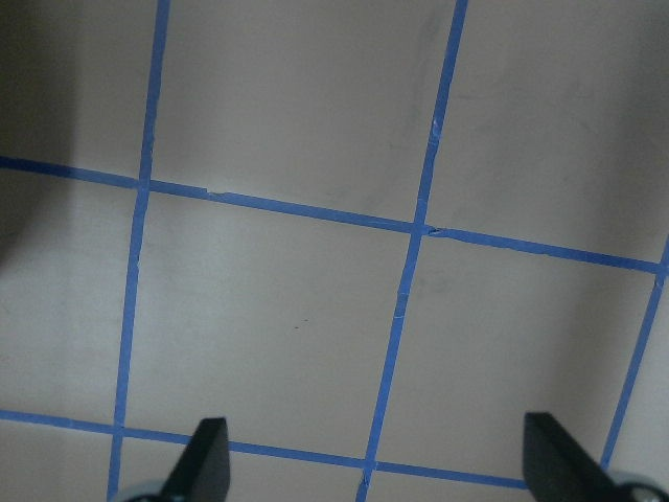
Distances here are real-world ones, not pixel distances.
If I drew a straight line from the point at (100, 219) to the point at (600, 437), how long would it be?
Around 53.5 cm.

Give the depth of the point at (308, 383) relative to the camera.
Around 47.1 cm.

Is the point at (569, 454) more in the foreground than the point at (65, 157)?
Yes.

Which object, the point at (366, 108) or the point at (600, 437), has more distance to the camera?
The point at (600, 437).

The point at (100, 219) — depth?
Around 43.4 cm.

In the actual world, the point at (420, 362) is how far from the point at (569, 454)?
Around 35.8 cm.

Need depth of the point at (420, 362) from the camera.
Around 47.2 cm.

